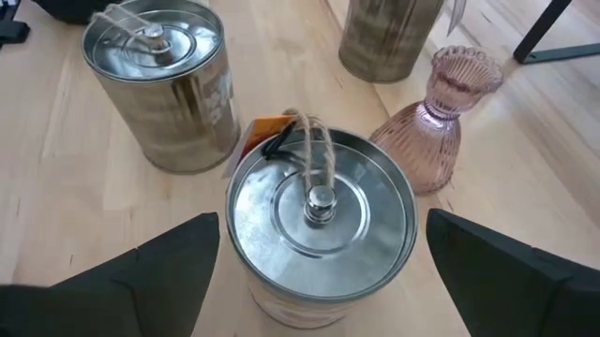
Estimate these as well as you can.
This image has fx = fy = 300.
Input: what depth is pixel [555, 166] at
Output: 9.8 inches
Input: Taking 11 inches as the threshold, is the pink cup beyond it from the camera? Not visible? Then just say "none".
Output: no
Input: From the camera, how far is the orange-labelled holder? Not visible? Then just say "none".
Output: 4.6 inches
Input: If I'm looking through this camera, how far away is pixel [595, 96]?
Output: 11.8 inches
